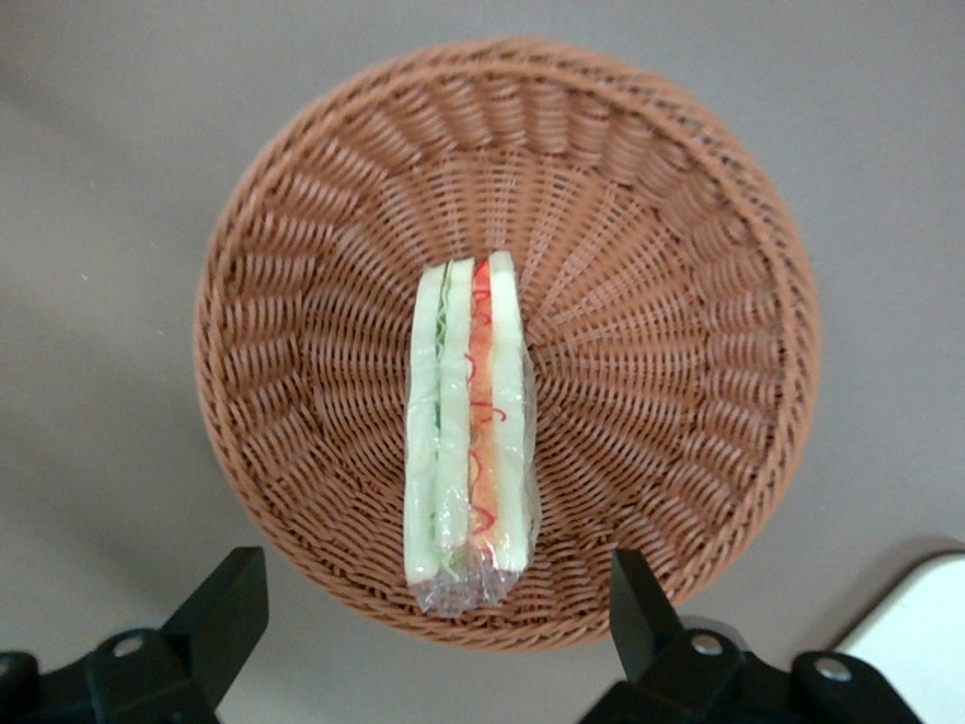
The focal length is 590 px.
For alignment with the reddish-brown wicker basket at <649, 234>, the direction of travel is right.
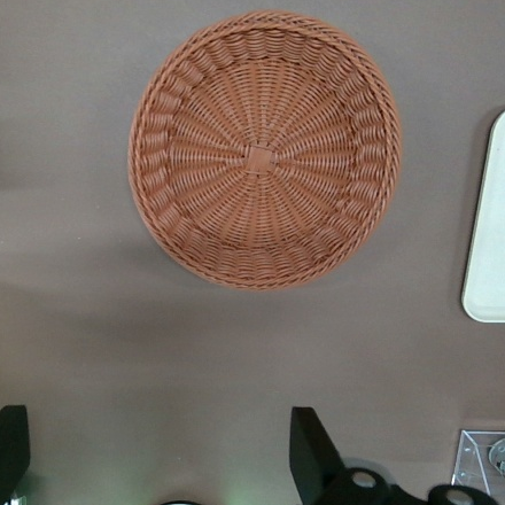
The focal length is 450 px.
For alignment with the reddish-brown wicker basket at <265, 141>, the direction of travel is right.
